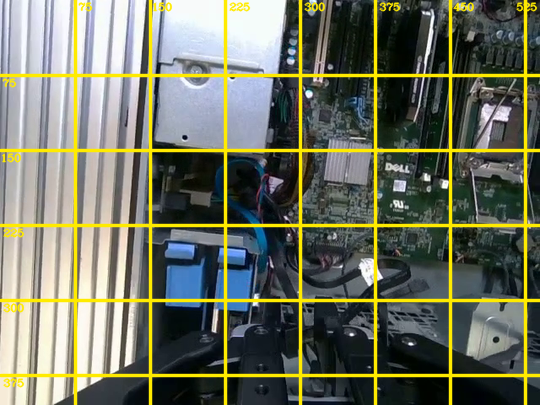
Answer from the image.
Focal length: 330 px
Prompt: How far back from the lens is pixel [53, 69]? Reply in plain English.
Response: 330 mm, roughly.

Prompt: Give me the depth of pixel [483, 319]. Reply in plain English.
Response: Close to 277 mm.

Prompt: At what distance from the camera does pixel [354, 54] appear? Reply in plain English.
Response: Close to 324 mm.

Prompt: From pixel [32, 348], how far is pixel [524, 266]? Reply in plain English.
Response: About 546 mm apart.

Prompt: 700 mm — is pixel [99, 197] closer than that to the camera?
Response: Yes.

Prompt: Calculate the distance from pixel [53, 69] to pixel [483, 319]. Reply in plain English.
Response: I'd say 462 mm.

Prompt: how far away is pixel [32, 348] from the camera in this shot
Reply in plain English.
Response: Somewhere near 365 mm.

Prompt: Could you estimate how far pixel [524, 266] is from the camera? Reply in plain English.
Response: Somewhere near 357 mm.

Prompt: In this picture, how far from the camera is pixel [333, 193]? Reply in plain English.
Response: Looks like 340 mm.

